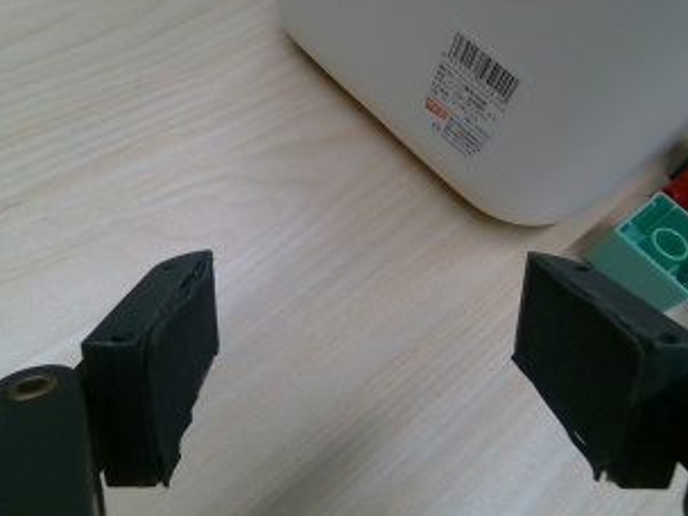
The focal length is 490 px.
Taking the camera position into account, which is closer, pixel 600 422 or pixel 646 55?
pixel 600 422

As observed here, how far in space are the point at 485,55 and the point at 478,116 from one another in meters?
0.02

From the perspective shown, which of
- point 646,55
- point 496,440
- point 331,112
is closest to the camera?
point 646,55

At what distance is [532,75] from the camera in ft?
0.44

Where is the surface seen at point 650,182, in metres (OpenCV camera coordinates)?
(0.134, -0.033, 0.218)

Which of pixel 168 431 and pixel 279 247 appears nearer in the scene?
pixel 168 431

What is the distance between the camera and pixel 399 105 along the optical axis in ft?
0.59

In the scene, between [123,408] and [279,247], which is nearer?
[123,408]

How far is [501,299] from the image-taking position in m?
0.18

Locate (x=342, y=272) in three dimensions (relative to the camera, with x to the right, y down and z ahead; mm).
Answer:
(-1, 5, 172)

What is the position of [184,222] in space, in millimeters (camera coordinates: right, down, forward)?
(-57, -12, 173)

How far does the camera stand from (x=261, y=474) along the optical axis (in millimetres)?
135

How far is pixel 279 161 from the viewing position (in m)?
0.19

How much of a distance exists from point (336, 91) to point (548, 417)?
15.4 centimetres

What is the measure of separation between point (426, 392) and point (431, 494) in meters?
0.03

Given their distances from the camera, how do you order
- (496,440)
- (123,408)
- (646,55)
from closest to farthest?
1. (123,408)
2. (646,55)
3. (496,440)

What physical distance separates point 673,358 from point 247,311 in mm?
119

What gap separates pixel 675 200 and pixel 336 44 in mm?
146

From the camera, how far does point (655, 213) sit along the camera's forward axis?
0.18 meters

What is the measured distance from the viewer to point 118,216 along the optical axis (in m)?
0.17

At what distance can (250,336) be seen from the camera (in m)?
0.15

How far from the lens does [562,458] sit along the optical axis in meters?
0.15

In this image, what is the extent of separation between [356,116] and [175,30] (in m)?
0.09
